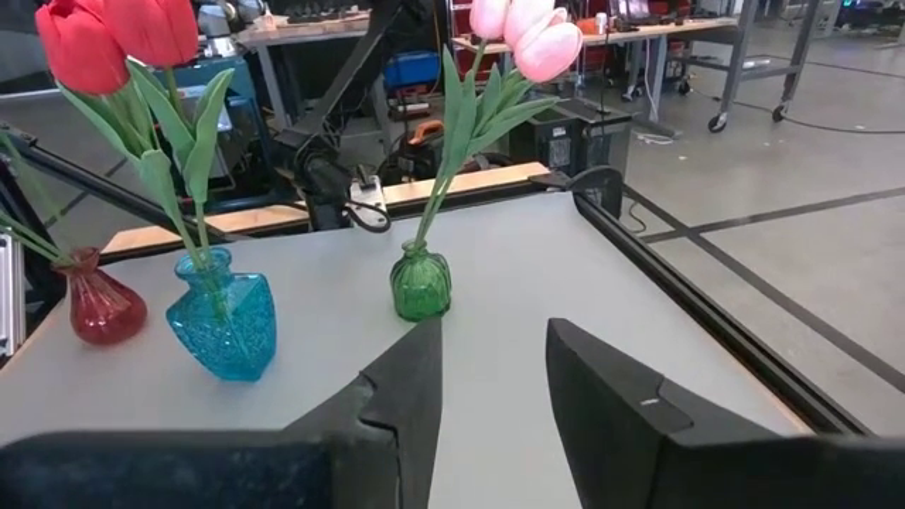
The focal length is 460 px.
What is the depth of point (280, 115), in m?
2.60
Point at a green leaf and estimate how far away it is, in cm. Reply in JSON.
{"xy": [195, 170], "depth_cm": 30.3}
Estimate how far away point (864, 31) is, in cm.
491.0
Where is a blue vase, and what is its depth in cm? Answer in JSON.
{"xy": [221, 317], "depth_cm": 38.6}
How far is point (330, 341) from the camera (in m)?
0.48
